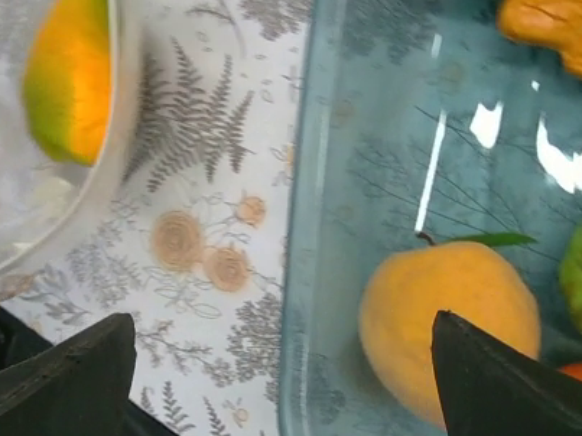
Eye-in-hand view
(1) At what distance from the camera does point (431, 367) appear (millimeters)? Format: JSON
Solution: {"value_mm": 226}
(2) Now determine: point (5, 0) or point (522, 422), which is farther from the camera? Format: JSON
Solution: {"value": "point (5, 0)"}
(3) Find the distance between point (140, 228) and the camera. (in millimeters) Format: JSON
Solution: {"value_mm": 374}
(4) Is the camera more than 600 mm away from point (217, 371)? Format: JSON
Solution: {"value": false}
(5) Find the distance between point (542, 223) and point (217, 371). (in millimeters) Format: JSON
Solution: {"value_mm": 207}
(6) Please determine how far apart point (341, 270) and point (140, 228) are. (in millimeters) Format: JSON
Solution: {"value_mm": 140}
